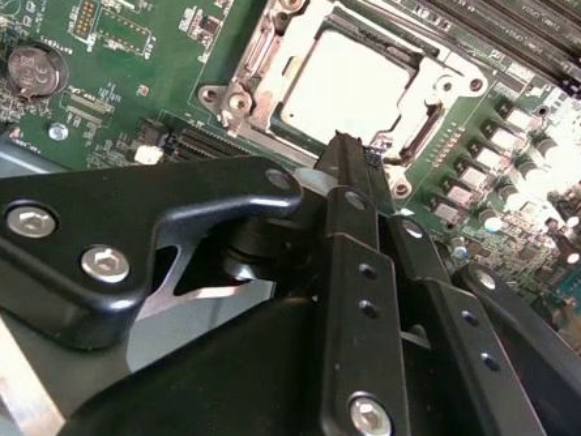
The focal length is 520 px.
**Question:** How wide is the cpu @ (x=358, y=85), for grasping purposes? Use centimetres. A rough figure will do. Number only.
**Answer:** 4

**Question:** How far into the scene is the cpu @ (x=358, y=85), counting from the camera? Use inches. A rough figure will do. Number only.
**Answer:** 8

